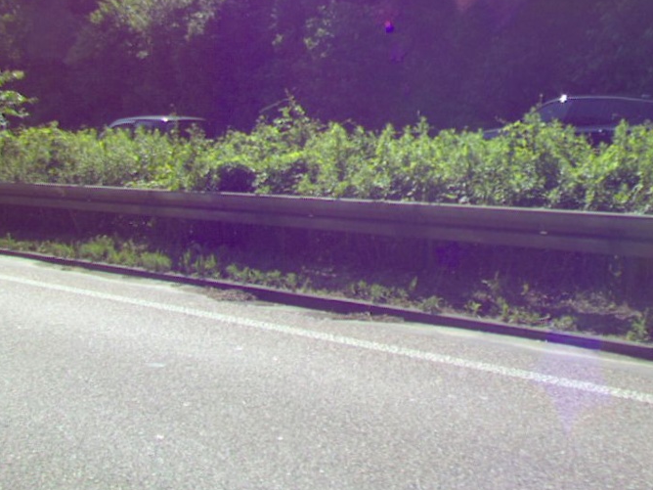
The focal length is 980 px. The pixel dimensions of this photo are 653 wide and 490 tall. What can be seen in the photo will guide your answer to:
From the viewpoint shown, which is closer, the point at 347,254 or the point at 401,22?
the point at 347,254

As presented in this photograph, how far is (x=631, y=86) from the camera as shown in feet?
82.0

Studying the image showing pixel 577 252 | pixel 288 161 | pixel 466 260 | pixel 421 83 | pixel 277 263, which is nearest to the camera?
pixel 577 252

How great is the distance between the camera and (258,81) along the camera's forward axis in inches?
1375

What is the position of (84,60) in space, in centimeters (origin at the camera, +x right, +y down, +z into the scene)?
(-1009, -757, 4127)

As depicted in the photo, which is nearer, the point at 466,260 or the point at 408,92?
the point at 466,260

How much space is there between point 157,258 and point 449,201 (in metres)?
3.77

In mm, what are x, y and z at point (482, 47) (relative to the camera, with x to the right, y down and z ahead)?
(4989, -6093, 30437)

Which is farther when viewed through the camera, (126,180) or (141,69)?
(141,69)

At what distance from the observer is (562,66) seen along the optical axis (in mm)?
26565

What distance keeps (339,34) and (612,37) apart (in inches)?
377

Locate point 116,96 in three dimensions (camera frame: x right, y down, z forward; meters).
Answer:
(-8.85, -6.15, 41.83)

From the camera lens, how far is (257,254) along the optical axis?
34.5ft

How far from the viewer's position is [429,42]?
29979 mm

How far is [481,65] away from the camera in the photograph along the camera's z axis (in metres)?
27.6

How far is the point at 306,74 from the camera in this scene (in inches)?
1269

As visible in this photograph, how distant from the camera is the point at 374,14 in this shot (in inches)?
1263

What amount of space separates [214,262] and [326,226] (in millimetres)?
1573

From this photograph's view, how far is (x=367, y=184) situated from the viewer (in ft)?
31.2

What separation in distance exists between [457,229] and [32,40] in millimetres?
42056

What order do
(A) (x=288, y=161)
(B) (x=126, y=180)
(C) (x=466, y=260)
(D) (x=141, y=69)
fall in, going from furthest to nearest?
(D) (x=141, y=69), (B) (x=126, y=180), (A) (x=288, y=161), (C) (x=466, y=260)

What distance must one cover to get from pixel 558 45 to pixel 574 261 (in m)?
20.7

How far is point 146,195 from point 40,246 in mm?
2128
